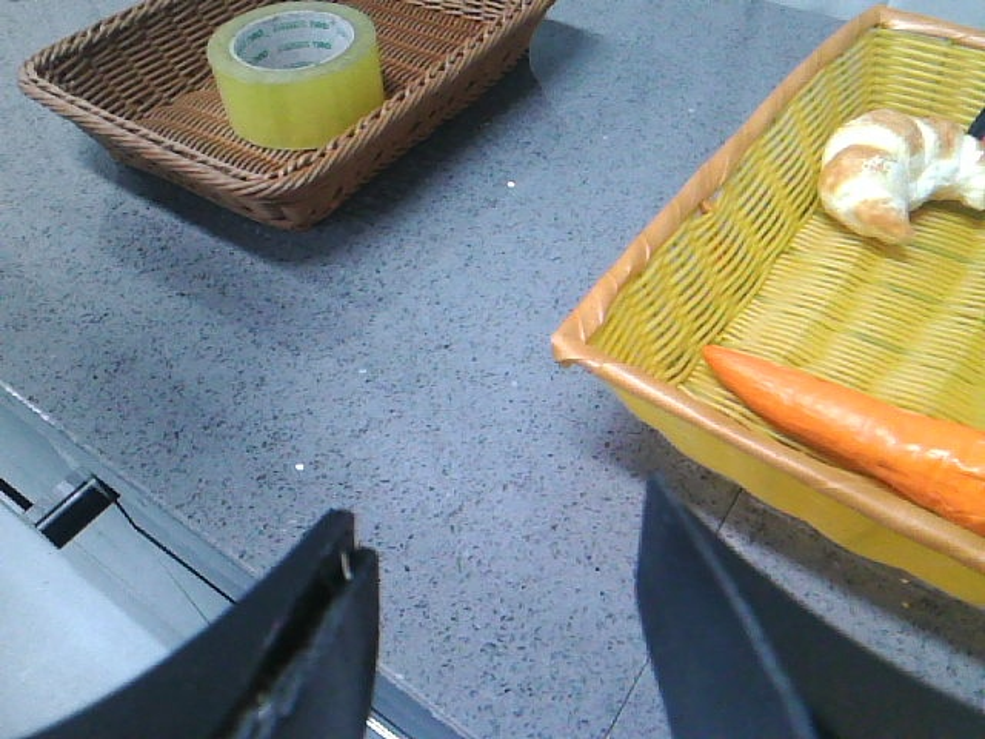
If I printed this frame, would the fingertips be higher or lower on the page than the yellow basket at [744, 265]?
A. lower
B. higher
A
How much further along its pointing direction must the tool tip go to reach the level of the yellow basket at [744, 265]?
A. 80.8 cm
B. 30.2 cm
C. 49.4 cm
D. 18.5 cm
B
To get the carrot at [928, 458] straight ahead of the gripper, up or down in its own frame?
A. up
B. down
B
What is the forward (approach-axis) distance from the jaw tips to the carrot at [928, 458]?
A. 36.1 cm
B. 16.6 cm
B
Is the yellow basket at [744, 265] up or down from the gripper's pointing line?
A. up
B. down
B
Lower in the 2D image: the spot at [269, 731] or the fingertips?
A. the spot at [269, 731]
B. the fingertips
A
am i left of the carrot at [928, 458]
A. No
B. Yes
B
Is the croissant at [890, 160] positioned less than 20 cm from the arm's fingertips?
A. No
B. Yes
A
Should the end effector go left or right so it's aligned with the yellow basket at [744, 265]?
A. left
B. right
B
